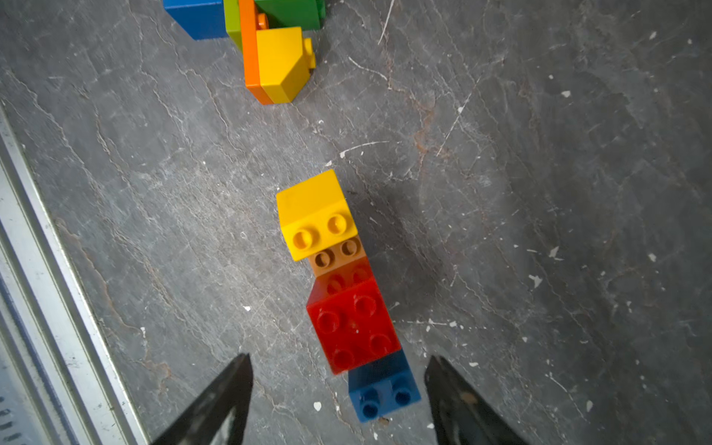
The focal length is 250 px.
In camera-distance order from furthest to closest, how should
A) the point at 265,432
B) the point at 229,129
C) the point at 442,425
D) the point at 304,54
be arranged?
the point at 265,432 → the point at 229,129 → the point at 304,54 → the point at 442,425

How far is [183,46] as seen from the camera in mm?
185

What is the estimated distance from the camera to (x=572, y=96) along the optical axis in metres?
0.198

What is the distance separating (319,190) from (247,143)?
10.6 cm

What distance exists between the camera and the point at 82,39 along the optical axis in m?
0.182

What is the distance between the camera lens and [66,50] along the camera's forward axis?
18.2cm

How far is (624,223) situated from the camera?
0.208 metres

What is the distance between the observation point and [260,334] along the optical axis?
207 millimetres

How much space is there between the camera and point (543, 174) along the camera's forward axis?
203mm

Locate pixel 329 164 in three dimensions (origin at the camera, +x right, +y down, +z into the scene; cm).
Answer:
(-2.2, -4.2, 19.6)

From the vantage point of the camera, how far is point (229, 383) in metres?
0.074

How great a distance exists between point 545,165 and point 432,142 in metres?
0.088

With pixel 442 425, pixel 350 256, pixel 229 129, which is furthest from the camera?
pixel 229 129

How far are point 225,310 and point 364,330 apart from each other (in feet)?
0.500

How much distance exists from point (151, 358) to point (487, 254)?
293 millimetres

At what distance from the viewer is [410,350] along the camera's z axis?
21.2 centimetres

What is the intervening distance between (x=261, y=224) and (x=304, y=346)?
10.1cm

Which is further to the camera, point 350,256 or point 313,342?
point 313,342

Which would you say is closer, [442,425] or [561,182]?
[442,425]

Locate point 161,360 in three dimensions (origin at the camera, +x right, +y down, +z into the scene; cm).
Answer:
(-16.8, 11.1, 20.6)

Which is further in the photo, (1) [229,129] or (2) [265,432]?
(2) [265,432]

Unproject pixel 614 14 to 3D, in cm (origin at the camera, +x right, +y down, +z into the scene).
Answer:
(18.7, -14.1, 19.5)

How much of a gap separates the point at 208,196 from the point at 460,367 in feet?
0.803
